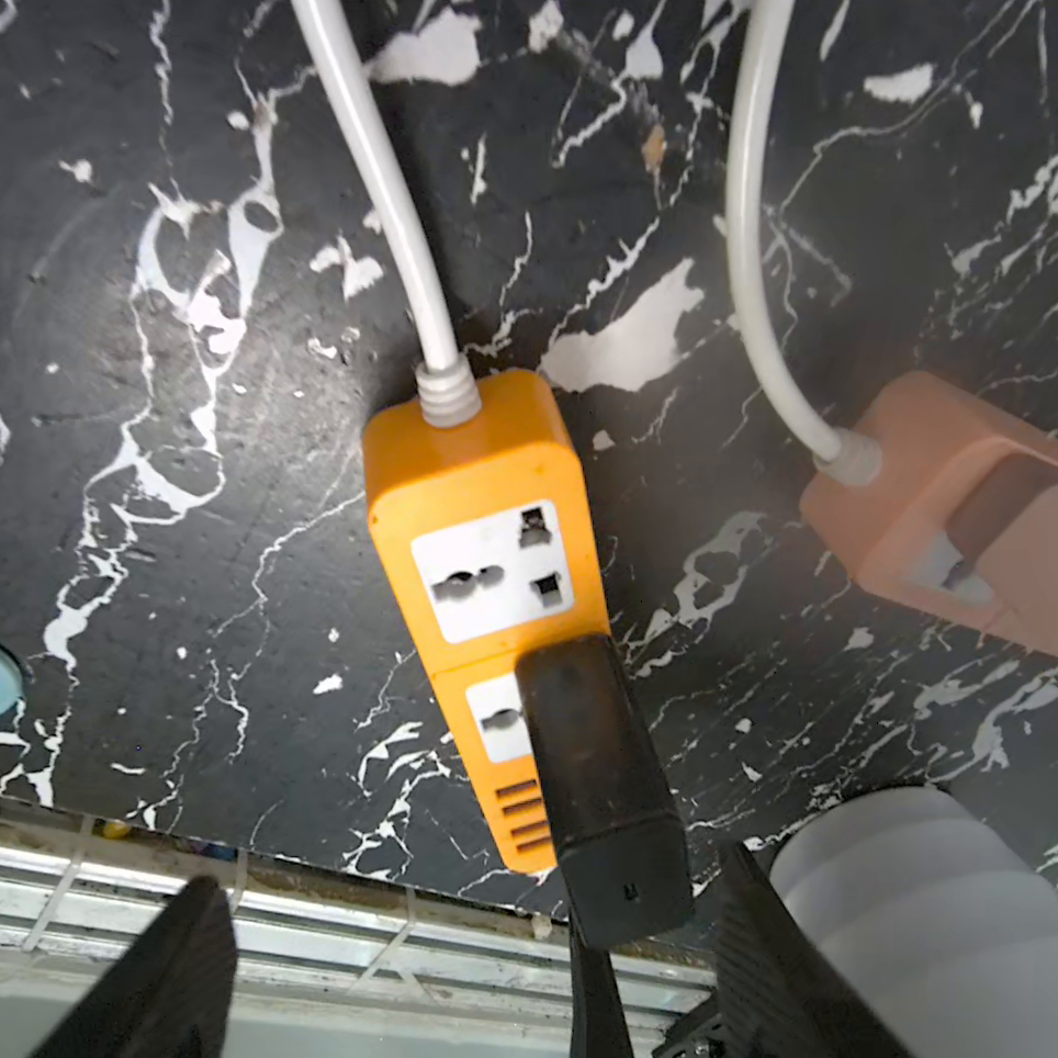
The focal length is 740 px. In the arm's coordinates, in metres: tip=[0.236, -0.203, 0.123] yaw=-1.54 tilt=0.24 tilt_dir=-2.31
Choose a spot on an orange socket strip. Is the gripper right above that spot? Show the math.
Orange socket strip: pixel (480, 520)
Going straight down, the gripper lands at: (418, 525)
Offset right in the picture ≈ 0.013 m
Offset up in the picture ≈ 0.001 m
Picture right, in the arm's axes = (cos(yaw), sin(yaw)) = (cos(-1.54), sin(-1.54)) = (0.031, -1.000)
Picture up, in the arm's axes = (-sin(yaw), cos(yaw)) = (1.000, 0.031)
Move = offset right × picture right + offset up × picture up = 0.013 × (0.031, -1.000) + 0.001 × (1.000, 0.031) = (0.001, -0.013) m
Target = tip + move = (0.236, -0.203) + (0.001, -0.013) = (0.237, -0.216) m
Distance to move = √(0.001² + (-0.013)²) = 0.013 m
Lined up (within 0.02 m)? 0.013 < 0.02, so yes
